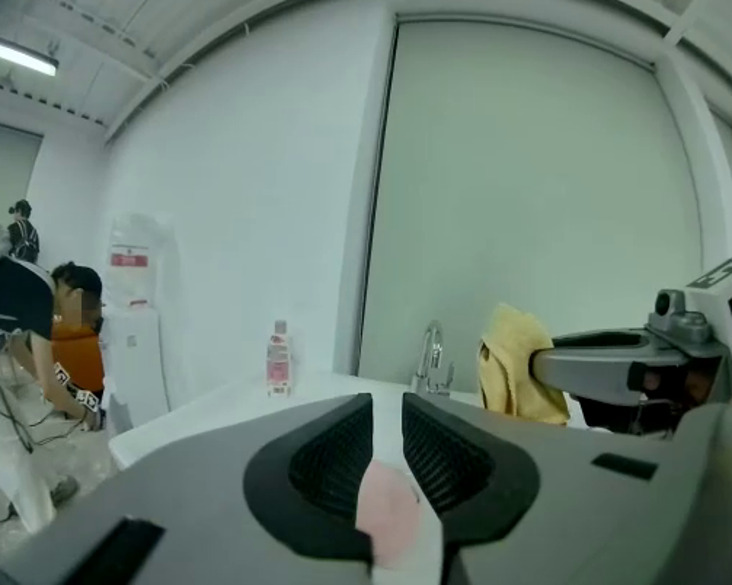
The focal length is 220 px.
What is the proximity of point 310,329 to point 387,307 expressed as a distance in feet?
0.879

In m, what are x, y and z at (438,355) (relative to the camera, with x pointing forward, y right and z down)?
(0.386, 0.133, 0.119)

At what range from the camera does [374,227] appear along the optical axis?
2.507 feet

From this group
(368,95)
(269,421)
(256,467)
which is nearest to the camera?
(256,467)

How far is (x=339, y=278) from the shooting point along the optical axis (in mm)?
633

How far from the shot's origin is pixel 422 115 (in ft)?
2.282

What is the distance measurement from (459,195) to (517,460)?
78.3 cm

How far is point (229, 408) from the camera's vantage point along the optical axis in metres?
0.469

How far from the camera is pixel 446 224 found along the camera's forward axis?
688 millimetres

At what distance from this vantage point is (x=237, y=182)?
76.6cm

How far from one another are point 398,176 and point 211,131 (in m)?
1.004

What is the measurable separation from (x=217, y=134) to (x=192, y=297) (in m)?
0.794

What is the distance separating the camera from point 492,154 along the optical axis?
2.051 feet

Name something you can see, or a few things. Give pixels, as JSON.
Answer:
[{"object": "plate", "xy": [386, 512]}]

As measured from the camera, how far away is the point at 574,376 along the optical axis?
3.97 inches

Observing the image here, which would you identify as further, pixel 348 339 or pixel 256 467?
pixel 348 339

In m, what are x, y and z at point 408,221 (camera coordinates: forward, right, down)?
(0.727, 0.144, -0.245)

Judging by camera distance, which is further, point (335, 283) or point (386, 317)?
point (386, 317)
